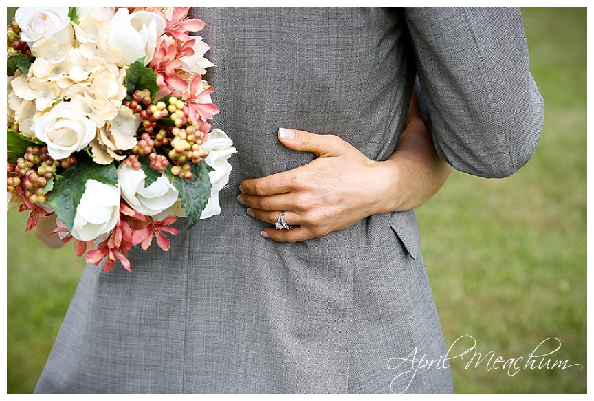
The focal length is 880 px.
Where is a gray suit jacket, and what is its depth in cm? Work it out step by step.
Position in the image: (328, 276)
Edge pixels: (150, 390), (497, 8)
Apparent span = √((497 − 150)² + (390 − 8)²) = 516 px
Physical span ≈ 63.9 cm
Depth = focal length × physical span ÷ apparent span = 880 × 63.9 ÷ 516 = 109.0 cm
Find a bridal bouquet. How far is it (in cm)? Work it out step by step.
Position in the image: (112, 126)
Edge pixels: (77, 7), (145, 248)
Apparent span = √((145 − 77)² + (248 − 7)²) = 250 px
Physical span ≈ 26.7 cm
Depth = focal length × physical span ÷ apparent span = 880 × 26.7 ÷ 250 = 94.0 cm
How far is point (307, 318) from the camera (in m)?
1.083
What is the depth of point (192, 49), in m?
0.959
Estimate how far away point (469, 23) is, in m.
0.967
